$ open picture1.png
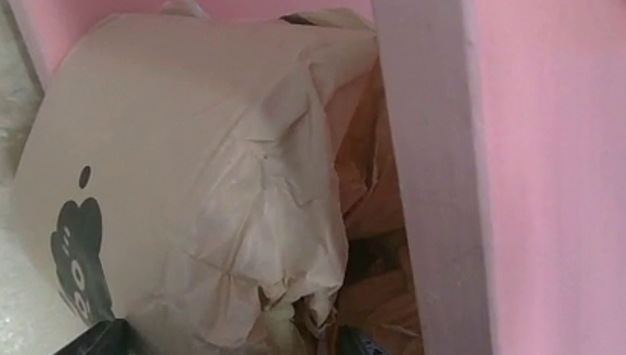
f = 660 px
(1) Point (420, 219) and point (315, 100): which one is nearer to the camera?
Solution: Point (420, 219).
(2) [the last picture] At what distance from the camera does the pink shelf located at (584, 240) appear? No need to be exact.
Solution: About 11 cm.
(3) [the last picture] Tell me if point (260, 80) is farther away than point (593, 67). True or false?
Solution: True.
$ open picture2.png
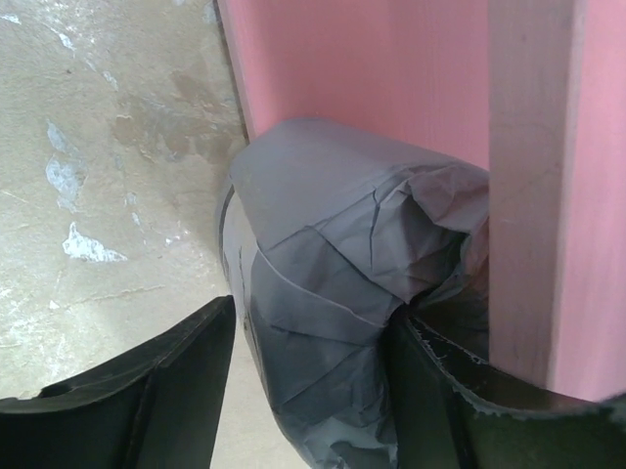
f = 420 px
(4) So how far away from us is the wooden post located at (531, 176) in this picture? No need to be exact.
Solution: About 6 cm.
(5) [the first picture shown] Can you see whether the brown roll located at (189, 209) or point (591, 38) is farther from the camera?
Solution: The brown roll located at (189, 209).
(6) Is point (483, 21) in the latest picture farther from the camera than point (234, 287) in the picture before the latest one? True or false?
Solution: True.
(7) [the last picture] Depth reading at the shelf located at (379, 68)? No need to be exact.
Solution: About 22 cm.
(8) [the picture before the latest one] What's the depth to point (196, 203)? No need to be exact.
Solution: About 12 cm.
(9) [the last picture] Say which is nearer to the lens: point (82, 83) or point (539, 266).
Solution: Point (539, 266).
